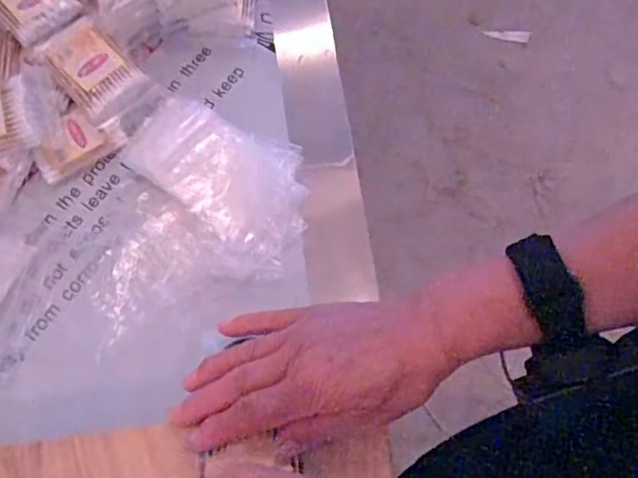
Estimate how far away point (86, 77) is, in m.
0.47
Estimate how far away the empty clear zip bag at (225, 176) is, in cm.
45.6
